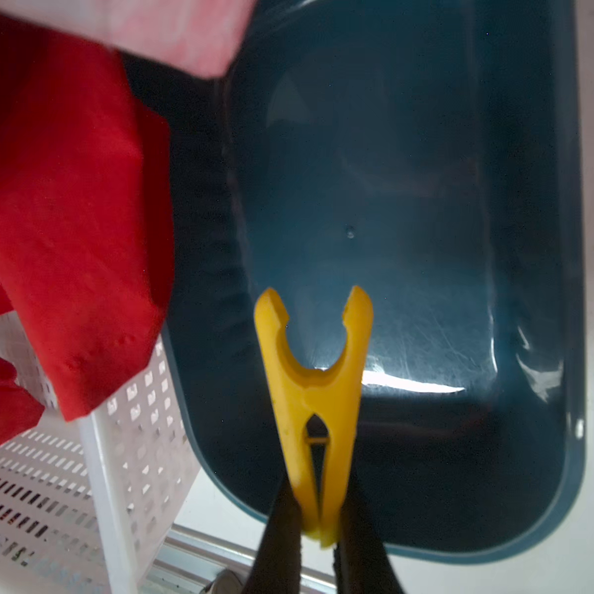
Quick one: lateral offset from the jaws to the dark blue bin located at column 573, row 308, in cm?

7.5 right

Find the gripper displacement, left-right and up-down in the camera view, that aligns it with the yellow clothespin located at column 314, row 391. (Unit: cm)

0.1 left / 3.5 up

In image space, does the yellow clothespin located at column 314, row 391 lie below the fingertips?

no

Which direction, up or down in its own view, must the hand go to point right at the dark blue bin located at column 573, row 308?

up

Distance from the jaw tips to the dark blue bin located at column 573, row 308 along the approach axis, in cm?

2.4

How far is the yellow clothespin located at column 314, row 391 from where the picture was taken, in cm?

7.7

